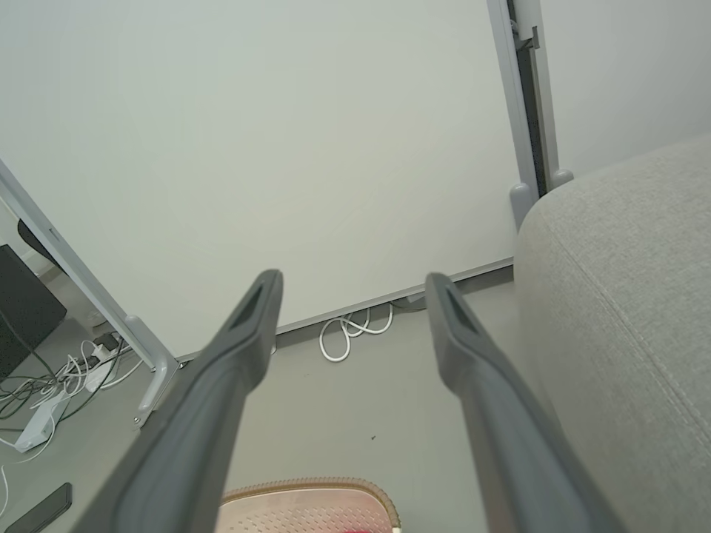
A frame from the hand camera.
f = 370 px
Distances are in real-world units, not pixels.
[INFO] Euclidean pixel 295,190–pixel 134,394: 0.831 m
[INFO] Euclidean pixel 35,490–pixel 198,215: 0.842 m
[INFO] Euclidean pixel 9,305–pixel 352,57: 2.068 m
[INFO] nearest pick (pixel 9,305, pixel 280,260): Pixel 280,260
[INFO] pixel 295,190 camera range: 0.733 m
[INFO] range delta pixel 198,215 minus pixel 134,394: -0.306 m
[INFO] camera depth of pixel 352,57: 0.605 m
